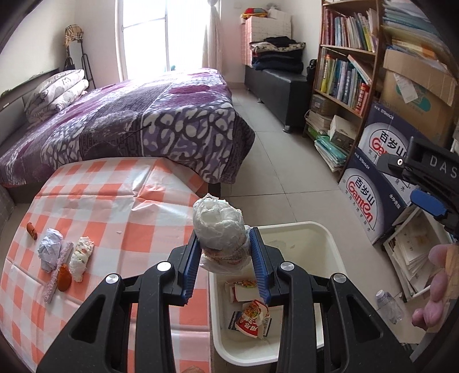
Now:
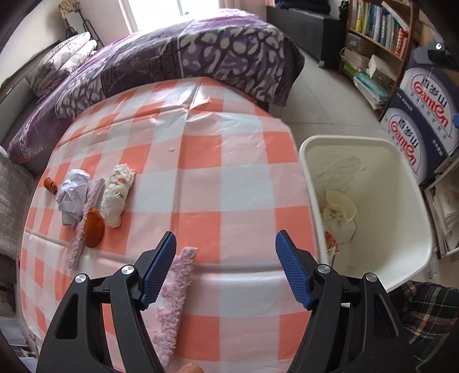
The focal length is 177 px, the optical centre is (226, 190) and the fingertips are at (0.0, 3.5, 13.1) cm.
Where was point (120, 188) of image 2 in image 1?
[82, 256]
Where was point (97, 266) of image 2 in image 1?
[65, 305]
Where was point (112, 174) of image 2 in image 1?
[77, 244]
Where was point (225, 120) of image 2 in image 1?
[161, 212]
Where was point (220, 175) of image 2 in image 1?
[148, 259]
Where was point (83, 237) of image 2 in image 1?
[56, 282]
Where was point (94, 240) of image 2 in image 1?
[63, 287]
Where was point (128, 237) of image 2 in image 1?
[86, 290]
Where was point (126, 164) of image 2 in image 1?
[88, 237]
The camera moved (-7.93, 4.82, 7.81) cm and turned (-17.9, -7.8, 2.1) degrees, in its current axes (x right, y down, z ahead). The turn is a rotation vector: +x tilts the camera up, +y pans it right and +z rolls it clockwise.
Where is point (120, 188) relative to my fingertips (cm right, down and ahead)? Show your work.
Same point in image 1: (82, 256)
Lens distortion: too large to triangulate
Depth ≈ 19.0 cm
Right of the camera ≈ -13.0 cm
Down from the camera ≈ -0.2 cm
Offset = (right, down, depth) - fingertips = (-13.0, -0.2, 19.0) - (0.0, 3.5, 13.1) = (-13.0, -3.7, 5.9) cm
If I closed now, would that point be between the fingertips? no
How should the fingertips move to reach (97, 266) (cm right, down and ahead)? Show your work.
Same point in image 1: (65, 305)
Lens distortion: too large to triangulate
Depth ≈ 16.9 cm
Right of the camera ≈ -16.8 cm
Down from the camera ≈ 9.9 cm
Offset = (right, down, depth) - fingertips = (-16.8, 9.9, 16.9) - (0.0, 3.5, 13.1) = (-16.8, 6.4, 3.8) cm
If I closed now, would that point be between the fingertips? no
